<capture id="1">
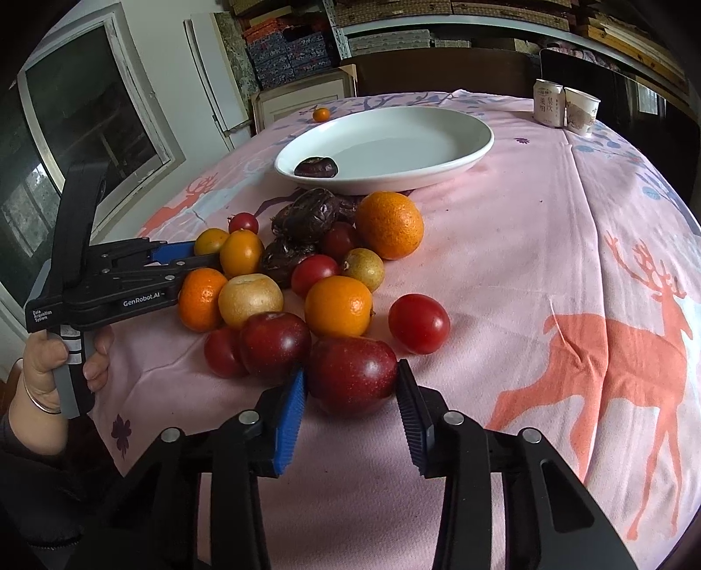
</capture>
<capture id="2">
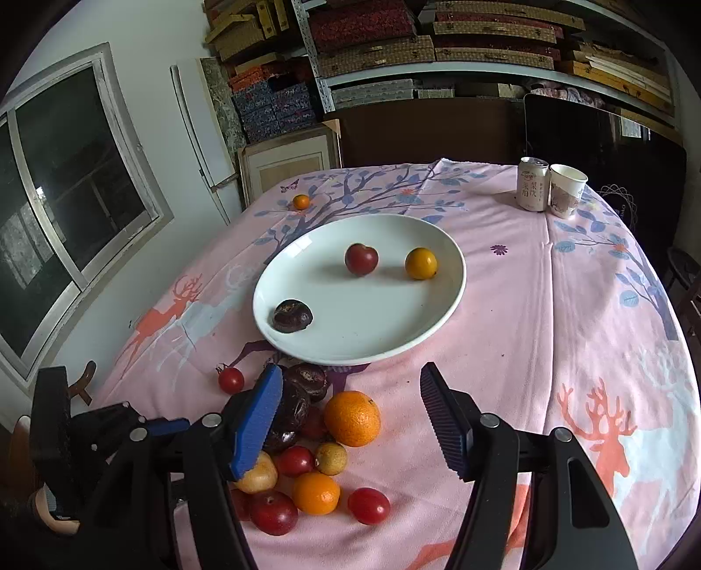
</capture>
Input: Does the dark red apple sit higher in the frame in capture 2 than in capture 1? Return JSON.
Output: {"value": "yes"}
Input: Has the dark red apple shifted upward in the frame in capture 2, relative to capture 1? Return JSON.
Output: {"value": "yes"}
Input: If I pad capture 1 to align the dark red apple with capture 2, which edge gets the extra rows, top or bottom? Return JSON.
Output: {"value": "bottom"}
